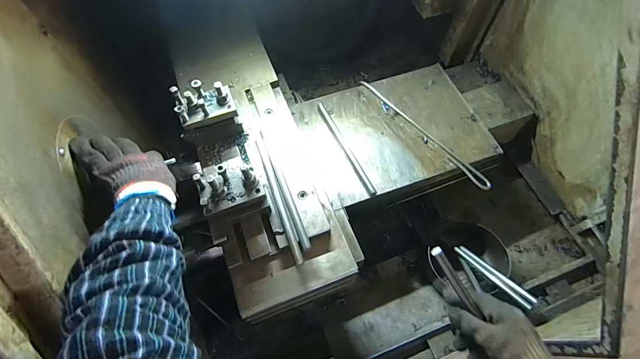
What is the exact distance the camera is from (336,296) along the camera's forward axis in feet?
2.73

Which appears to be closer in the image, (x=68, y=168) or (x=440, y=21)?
(x=68, y=168)

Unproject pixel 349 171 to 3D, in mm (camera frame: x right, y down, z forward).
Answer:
(64, -17, 718)

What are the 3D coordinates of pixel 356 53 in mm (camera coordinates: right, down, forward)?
(126, -437, 1150)

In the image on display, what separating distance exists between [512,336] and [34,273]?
1.753 ft

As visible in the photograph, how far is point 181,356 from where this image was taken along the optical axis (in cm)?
27.4

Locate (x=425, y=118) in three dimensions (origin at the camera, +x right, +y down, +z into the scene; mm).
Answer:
(251, -145, 791)

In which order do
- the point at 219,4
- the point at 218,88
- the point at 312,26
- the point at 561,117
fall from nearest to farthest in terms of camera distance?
the point at 218,88, the point at 561,117, the point at 219,4, the point at 312,26

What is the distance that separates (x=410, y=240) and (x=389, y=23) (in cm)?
70.2

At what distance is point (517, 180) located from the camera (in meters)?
0.94

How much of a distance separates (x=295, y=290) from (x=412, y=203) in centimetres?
50.0

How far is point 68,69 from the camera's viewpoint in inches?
22.55

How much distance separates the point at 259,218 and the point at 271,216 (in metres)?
0.02

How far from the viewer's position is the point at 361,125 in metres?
0.78

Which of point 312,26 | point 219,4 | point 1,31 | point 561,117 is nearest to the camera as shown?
point 1,31

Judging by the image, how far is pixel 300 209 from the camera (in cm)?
58.0

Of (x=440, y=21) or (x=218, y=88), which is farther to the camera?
(x=440, y=21)

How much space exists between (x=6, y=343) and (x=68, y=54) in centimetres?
52.4

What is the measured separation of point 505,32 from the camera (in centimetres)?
89.3

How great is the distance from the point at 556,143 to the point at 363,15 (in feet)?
2.22

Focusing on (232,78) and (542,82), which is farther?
(542,82)

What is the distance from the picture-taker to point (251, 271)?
1.829ft

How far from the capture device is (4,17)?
17.14 inches
